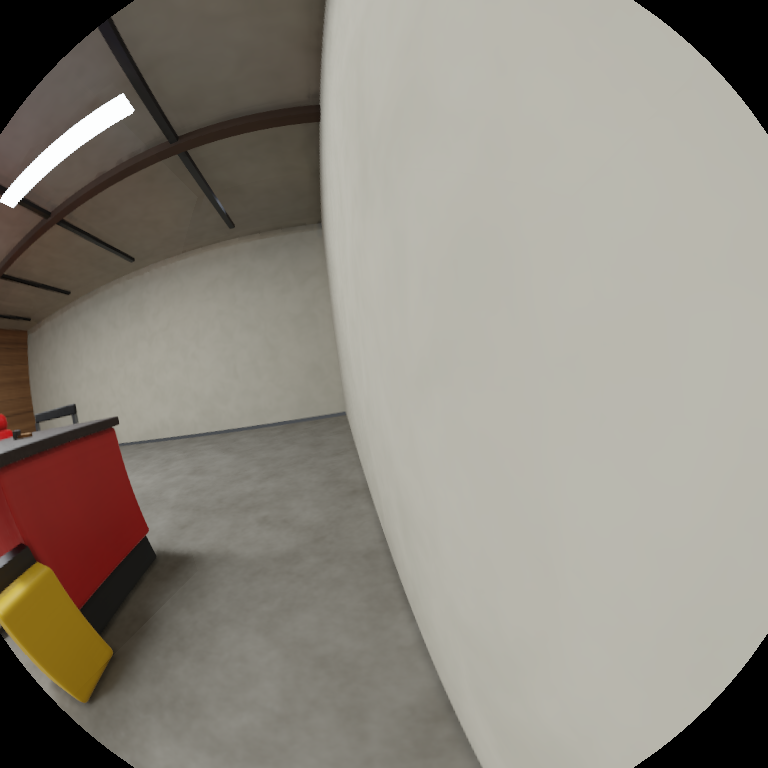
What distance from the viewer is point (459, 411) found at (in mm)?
262

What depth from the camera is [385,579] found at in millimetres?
1028

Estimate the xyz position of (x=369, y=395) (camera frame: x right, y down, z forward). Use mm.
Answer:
(-52, 41, 983)

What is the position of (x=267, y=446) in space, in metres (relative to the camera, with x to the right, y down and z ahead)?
(-1.596, 0.856, 3.487)

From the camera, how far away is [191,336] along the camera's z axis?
469.5 centimetres

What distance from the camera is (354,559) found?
119.4 cm

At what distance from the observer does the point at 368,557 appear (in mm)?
1202

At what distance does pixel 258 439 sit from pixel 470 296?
4332mm

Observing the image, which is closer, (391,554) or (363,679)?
(363,679)

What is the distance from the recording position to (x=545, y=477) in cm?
14.4

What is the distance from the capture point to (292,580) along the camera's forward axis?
1040mm

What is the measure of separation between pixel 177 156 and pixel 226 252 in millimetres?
2863

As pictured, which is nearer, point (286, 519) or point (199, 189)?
point (286, 519)

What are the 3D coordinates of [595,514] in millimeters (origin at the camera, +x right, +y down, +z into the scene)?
(109, 67, 101)

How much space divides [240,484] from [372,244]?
2.502 metres

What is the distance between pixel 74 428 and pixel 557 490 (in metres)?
1.634

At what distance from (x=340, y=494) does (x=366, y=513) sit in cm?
37.6

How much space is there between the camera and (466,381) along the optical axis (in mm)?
238

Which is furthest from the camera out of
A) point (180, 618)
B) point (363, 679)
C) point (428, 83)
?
point (180, 618)

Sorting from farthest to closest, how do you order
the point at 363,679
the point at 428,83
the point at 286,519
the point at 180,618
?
the point at 286,519, the point at 180,618, the point at 363,679, the point at 428,83

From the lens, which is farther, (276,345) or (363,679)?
(276,345)

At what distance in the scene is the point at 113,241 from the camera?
2.822 metres

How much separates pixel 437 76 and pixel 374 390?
76.6cm
